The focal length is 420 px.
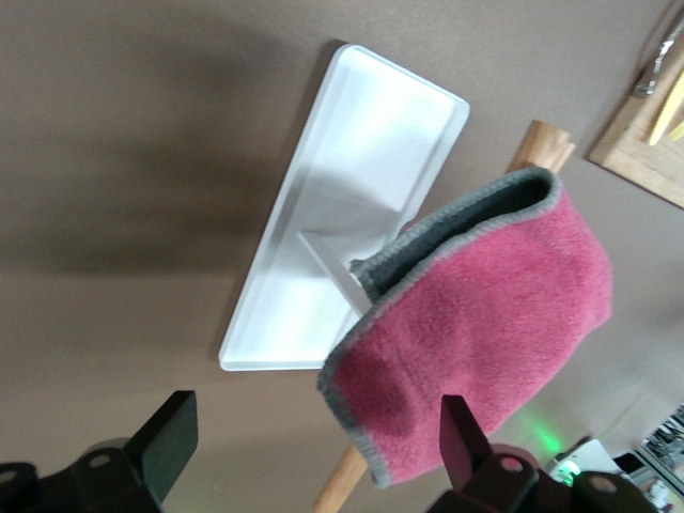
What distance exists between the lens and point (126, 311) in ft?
0.844

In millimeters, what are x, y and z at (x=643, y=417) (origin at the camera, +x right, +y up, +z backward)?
(915, -479, -1258)

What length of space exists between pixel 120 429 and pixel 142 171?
0.207m

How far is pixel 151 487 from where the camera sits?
116 millimetres

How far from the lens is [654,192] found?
45.5cm

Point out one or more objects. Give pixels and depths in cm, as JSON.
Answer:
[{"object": "chopstick", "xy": [540, 143], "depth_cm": 15.6}, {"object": "white tray", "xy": [353, 182], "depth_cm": 27.7}]

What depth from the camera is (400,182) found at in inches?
11.59

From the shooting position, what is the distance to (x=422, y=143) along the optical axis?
0.929ft

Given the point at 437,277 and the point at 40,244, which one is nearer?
the point at 437,277

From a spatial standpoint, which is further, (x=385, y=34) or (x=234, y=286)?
(x=234, y=286)

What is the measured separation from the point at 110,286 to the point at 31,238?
0.158ft

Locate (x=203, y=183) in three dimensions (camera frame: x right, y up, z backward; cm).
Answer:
(-8.1, 4.4, -23.5)

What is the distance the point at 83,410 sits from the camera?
11.21 inches

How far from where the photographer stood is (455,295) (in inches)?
6.32

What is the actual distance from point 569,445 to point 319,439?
848mm

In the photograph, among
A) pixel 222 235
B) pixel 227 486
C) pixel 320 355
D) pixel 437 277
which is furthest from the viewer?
pixel 227 486

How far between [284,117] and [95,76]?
0.093m

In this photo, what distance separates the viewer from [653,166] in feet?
1.362
